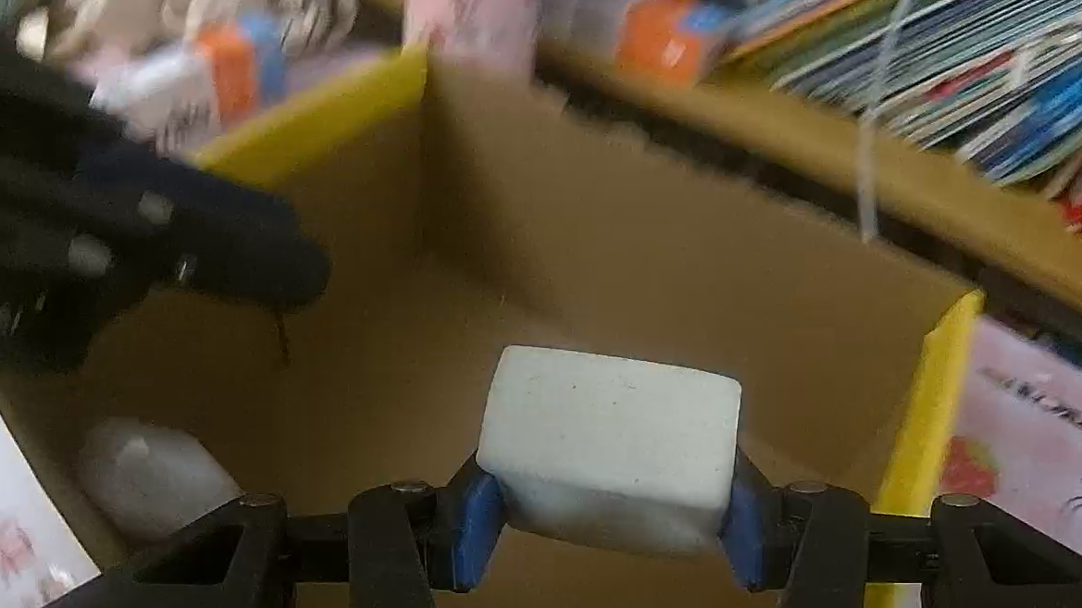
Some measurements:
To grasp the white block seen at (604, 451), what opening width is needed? 46 millimeters.
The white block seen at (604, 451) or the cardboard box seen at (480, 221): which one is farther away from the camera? The cardboard box.
